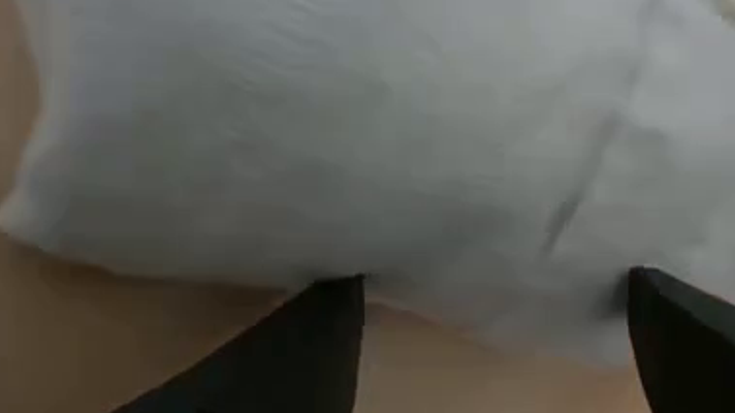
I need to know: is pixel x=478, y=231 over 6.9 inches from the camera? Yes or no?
no
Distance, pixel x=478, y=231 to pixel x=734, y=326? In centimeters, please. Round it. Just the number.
4
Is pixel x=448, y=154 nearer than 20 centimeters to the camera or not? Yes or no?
yes
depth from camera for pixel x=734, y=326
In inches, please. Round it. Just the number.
3
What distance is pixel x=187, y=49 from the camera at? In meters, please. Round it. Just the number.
0.08
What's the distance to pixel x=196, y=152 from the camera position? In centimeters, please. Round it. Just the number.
9
